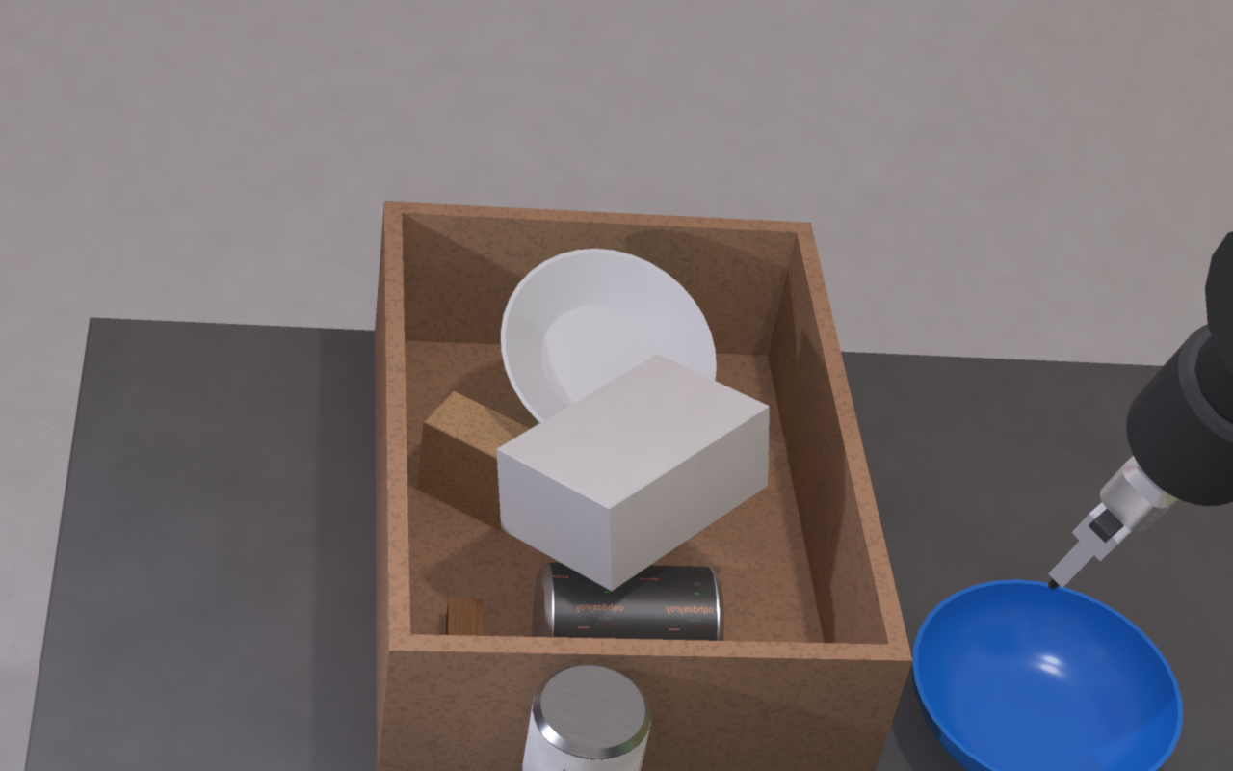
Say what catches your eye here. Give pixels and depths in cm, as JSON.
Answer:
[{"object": "box", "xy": [465, 456], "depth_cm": 144.5}]

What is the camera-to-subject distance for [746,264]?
157.3cm

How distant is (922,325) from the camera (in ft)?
8.769

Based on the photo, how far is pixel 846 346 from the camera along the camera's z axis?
262.6cm

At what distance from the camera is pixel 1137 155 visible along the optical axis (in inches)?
117.88

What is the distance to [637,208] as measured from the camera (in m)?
2.768

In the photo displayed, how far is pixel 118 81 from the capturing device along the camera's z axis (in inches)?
111.10

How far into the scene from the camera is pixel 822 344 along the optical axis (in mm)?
1472

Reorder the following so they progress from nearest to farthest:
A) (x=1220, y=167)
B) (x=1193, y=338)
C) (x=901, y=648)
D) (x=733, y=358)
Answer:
(x=1193, y=338) → (x=901, y=648) → (x=733, y=358) → (x=1220, y=167)

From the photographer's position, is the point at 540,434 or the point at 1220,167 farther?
the point at 1220,167

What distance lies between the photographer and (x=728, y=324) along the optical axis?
5.286ft

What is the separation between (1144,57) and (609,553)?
2.105 meters

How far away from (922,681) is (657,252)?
365 mm

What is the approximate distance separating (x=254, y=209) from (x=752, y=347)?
3.888 feet

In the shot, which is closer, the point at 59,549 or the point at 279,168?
the point at 59,549

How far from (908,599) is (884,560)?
153mm

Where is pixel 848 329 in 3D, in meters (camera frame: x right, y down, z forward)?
(0.276, -0.067, 2.650)

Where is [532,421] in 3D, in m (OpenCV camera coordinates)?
(-0.059, 0.025, 1.552)
